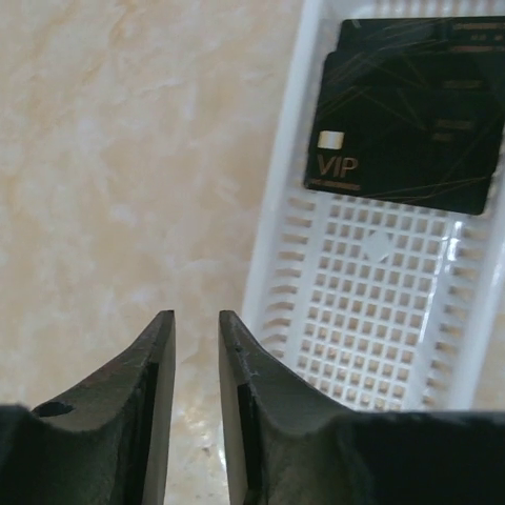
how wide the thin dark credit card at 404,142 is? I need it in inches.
2.1
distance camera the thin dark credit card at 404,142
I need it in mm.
217
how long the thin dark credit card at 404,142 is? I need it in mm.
84
